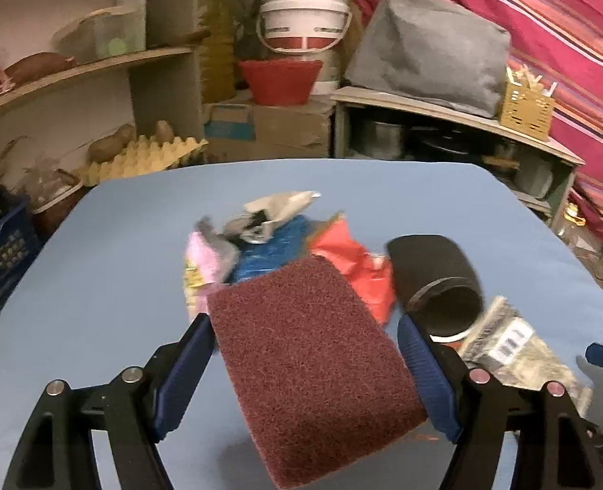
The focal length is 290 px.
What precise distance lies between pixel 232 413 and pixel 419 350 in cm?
13.2

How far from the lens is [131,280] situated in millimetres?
251

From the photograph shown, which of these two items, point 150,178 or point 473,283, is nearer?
point 473,283

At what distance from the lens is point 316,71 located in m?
0.698

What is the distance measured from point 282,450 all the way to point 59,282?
0.312m

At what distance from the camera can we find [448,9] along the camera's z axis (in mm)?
548

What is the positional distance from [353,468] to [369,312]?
105mm

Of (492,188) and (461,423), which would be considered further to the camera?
(492,188)

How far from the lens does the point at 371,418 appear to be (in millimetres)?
83

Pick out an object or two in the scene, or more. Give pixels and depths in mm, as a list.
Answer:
- blue table (116, 263): 269 mm

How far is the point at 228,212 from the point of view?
0.338m

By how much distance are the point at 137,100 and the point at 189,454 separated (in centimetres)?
92.8

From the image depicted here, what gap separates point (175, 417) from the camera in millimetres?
69

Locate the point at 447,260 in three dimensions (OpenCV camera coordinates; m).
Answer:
(0.108, 0.011, 0.197)

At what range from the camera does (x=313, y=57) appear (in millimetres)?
802

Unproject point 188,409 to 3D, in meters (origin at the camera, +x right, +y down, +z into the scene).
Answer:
(-0.074, 0.108, 0.160)

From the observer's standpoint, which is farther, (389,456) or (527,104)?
(527,104)

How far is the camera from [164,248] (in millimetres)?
290
